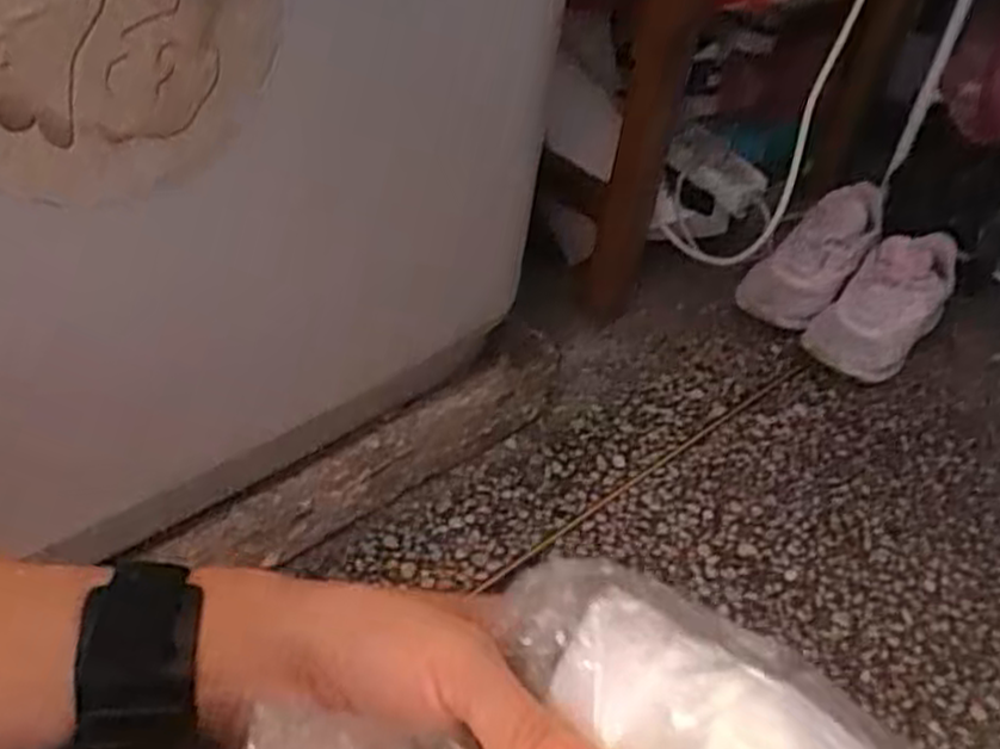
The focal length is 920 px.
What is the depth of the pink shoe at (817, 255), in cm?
108.0
